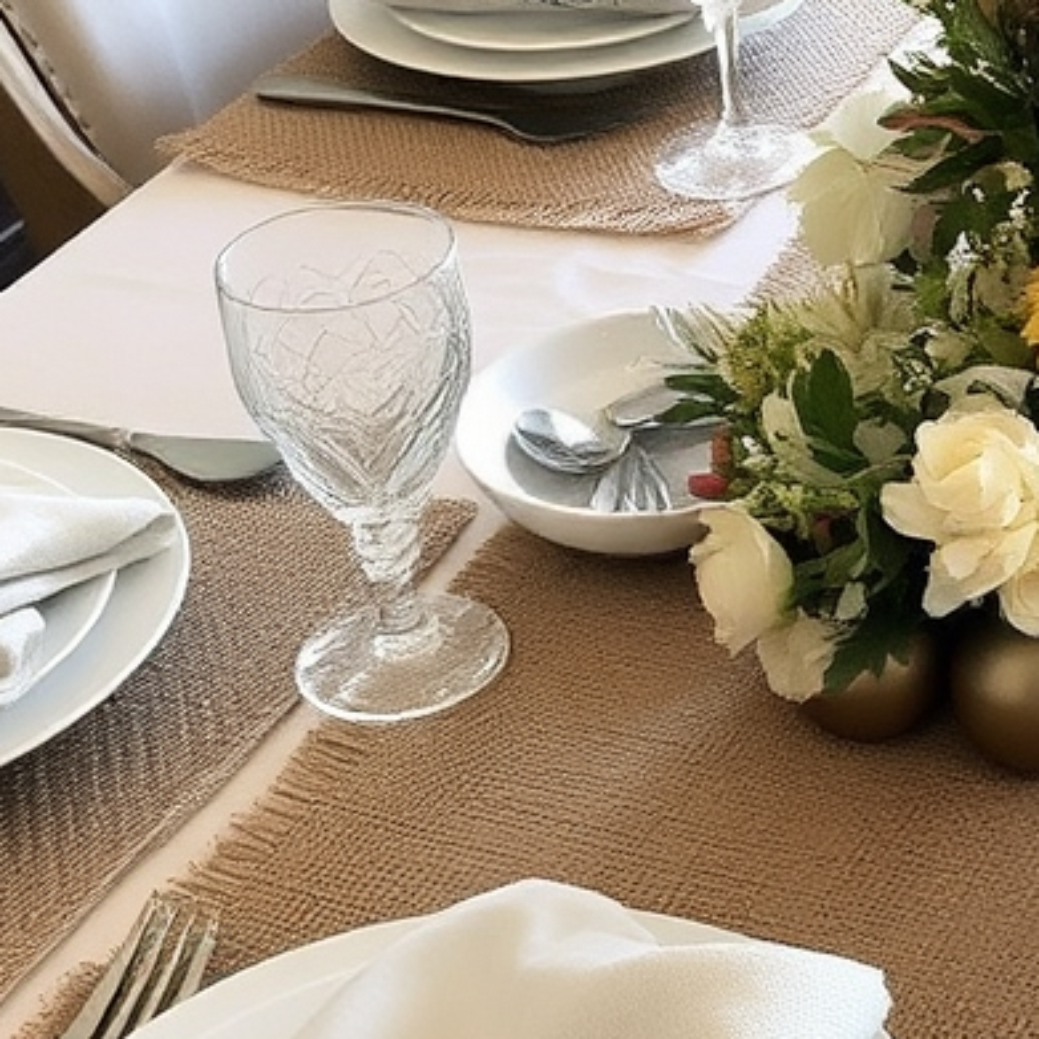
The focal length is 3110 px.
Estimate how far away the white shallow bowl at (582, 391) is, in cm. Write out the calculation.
Endpoints: (454, 443), (709, 443)
Actual span ≈ 10.0 cm
Span in the image = 709 − 454 = 255 px
Depth = focal length × actual span / span in the image = 3110 × 10.0 / 255 = 122.0 cm
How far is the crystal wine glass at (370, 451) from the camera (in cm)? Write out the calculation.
Endpoints: (324, 207), (426, 714)
Actual span ≈ 17.4 cm
Span in the image = √((426 − 324)² + (714 − 207)²) = 517 px
Depth = focal length × actual span / span in the image = 3110 × 17.4 / 517 = 104.7 cm
